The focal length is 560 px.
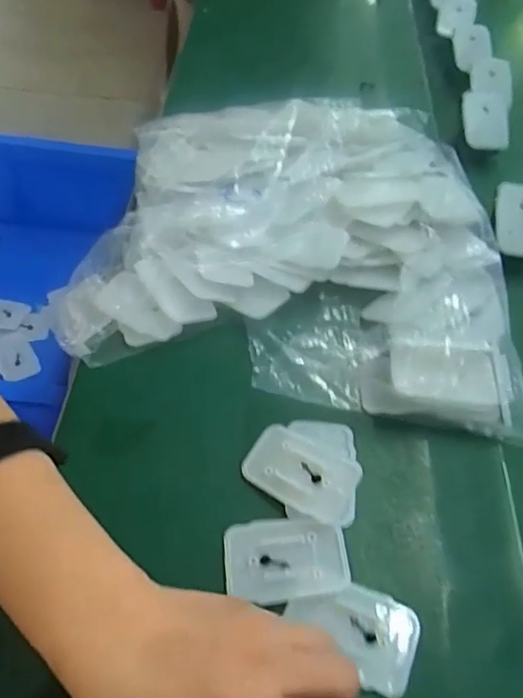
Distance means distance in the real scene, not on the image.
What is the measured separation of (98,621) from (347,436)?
7.66 inches

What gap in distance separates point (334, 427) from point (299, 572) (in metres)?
0.098

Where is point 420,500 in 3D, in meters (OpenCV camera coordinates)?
(0.099, 0.094, 0.354)

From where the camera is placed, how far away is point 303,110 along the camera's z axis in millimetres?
475

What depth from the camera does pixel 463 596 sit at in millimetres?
317

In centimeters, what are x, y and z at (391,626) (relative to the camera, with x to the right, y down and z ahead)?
(7.1, 15.1, 30.9)

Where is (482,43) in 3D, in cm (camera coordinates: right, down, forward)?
(24.6, -34.0, 62.8)

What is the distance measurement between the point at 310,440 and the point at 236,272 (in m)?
0.137

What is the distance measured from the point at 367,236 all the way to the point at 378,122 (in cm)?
13.1

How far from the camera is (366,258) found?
17.39 inches

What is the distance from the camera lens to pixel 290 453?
35.8cm

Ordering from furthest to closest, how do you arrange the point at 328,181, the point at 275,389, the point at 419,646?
the point at 328,181
the point at 275,389
the point at 419,646

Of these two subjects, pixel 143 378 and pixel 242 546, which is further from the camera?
pixel 143 378

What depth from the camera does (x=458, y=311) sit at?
0.373 meters

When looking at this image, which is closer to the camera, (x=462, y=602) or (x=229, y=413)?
(x=462, y=602)

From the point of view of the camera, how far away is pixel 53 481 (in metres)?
0.271

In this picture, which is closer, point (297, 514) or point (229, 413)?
point (297, 514)

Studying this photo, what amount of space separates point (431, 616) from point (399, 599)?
0.060 feet

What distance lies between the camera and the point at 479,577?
1.051 feet

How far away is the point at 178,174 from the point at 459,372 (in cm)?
26.6

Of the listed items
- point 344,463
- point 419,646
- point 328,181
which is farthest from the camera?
point 328,181

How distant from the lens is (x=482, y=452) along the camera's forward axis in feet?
1.204

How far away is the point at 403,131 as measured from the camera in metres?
0.496
